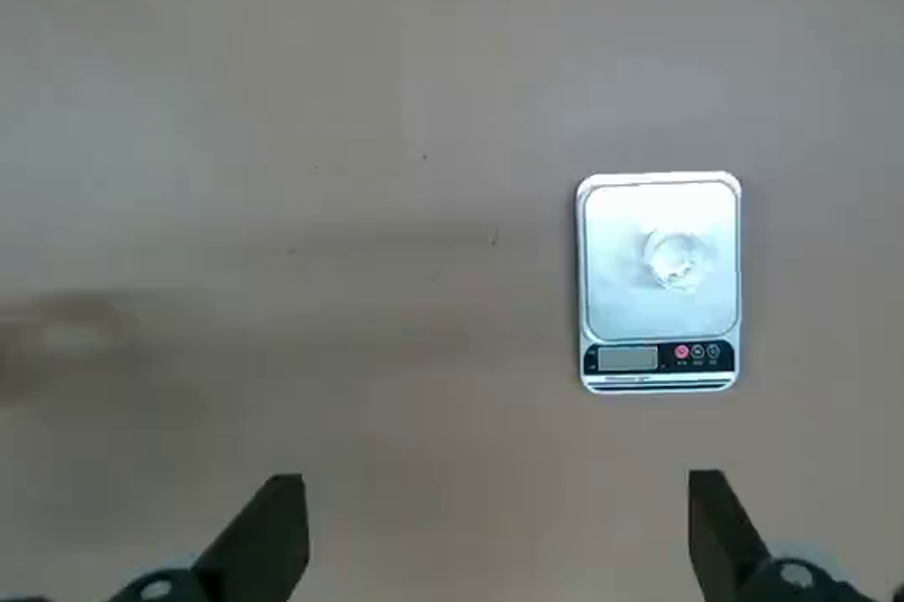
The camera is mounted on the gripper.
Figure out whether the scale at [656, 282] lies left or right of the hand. For the scale at [656, 282], it's right.
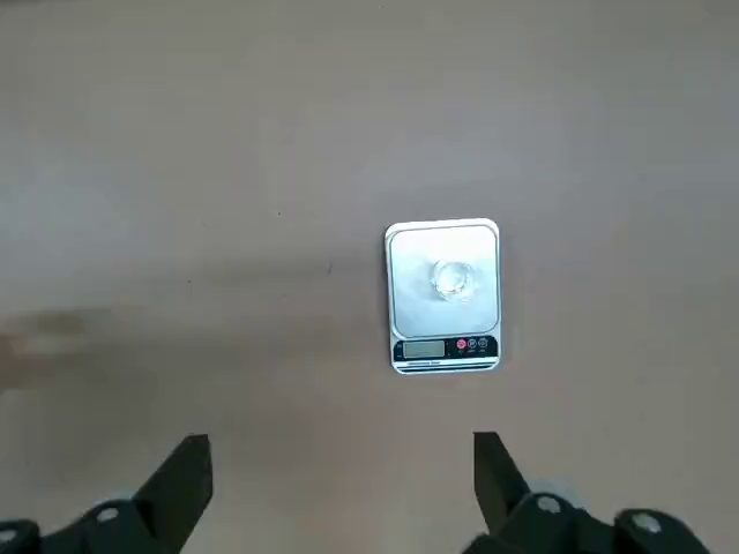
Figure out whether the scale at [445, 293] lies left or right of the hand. For the scale at [445, 293], it's right.
